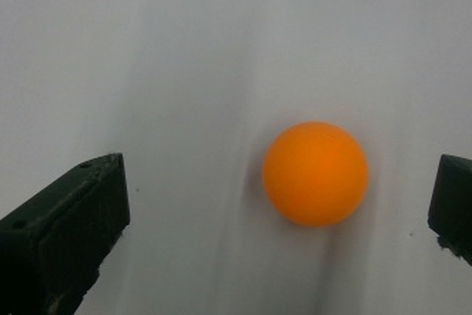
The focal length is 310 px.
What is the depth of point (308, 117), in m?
0.15
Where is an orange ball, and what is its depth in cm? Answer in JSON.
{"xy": [314, 174], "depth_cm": 10.6}
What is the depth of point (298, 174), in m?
0.11
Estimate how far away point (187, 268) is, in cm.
14.3
